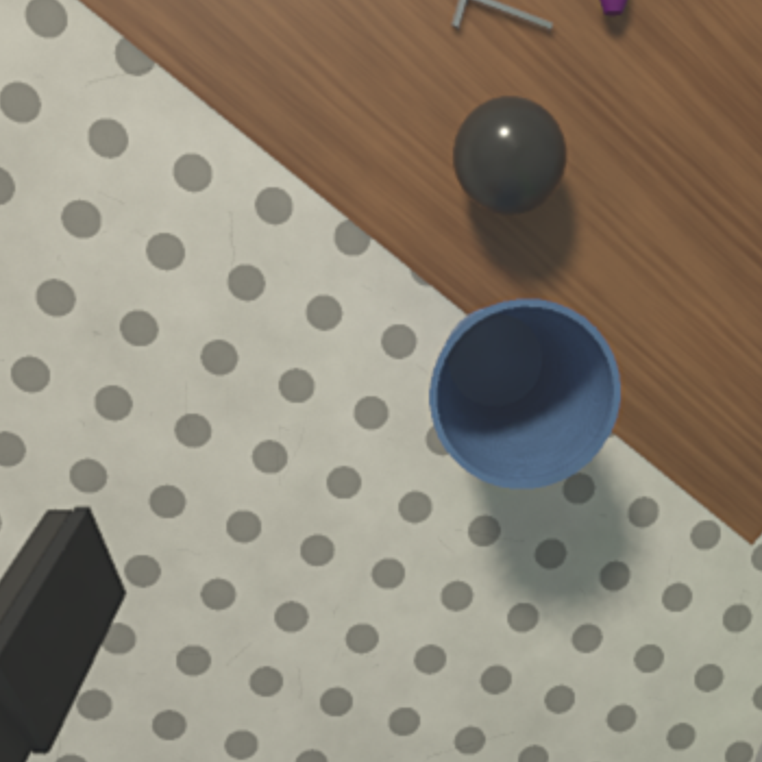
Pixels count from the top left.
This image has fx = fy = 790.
Determine whether the hex key at (497,7) or the ball at (510,155) is closer to the gripper's fingertip. the ball
from the fingertips, is the cup at (523,392) under 0.1 m away no
What lateral correction lines the TCP up with pixel (77,140)? (in m) left: 0.20 m
From the tips of the fingers, how far is it to pixel (96,190)? (in m) 0.37 m
camera to pixel (456,247) distance pls
(in m) 0.42 m
Say whether the arm needs to shift left or right to align with pixel (456,247). left
